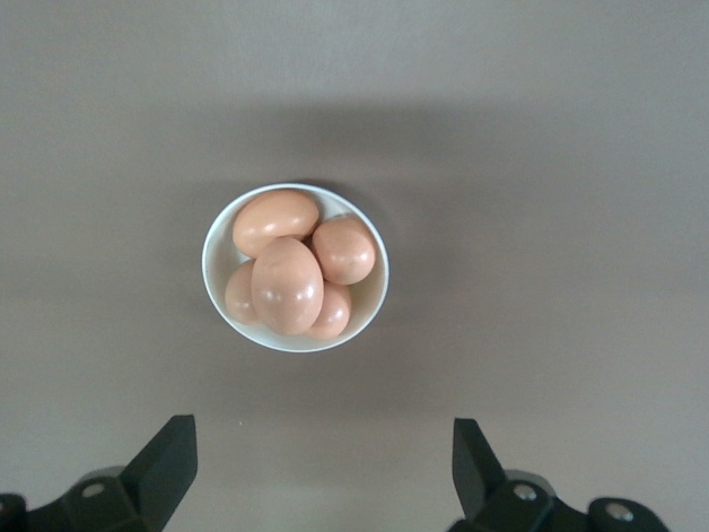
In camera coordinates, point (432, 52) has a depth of 271 millimetres.
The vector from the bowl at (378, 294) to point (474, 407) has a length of 168 millimetres.
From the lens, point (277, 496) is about 430 millimetres away.
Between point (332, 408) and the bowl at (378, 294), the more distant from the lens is point (332, 408).
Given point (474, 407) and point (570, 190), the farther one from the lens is point (474, 407).
